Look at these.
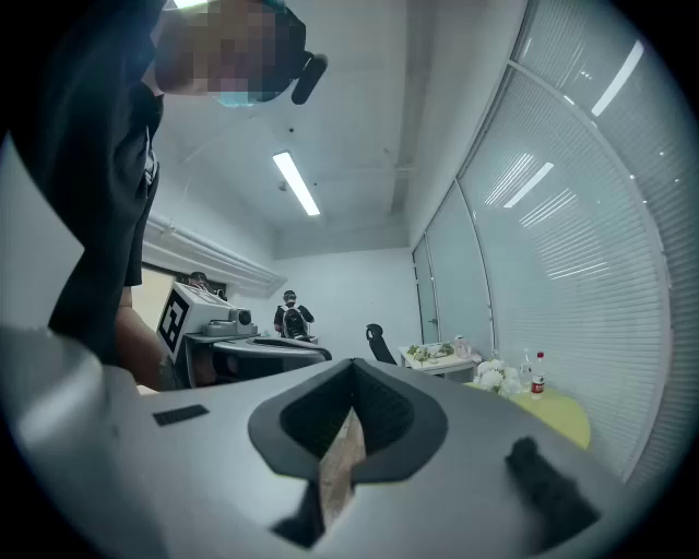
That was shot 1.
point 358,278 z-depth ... 3.45 metres
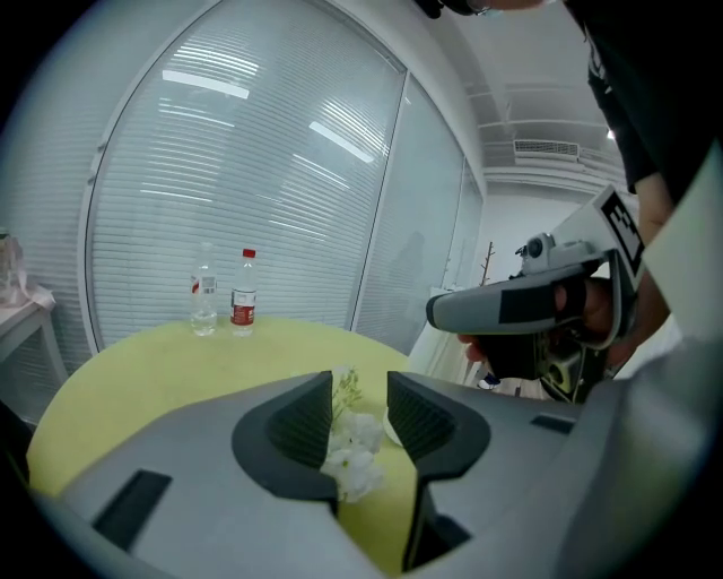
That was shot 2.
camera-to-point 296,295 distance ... 0.68 metres
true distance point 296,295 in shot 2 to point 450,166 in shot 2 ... 1.67 metres
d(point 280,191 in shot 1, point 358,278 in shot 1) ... 2.31 metres
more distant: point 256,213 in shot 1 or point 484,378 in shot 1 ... point 256,213 in shot 1
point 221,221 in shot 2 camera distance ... 0.43 metres
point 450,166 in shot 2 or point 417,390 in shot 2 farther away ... point 450,166 in shot 2
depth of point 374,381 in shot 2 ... 0.37 metres
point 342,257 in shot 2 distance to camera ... 0.78 metres
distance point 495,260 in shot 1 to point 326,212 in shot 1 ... 3.26 metres
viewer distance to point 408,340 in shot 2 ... 1.44 metres
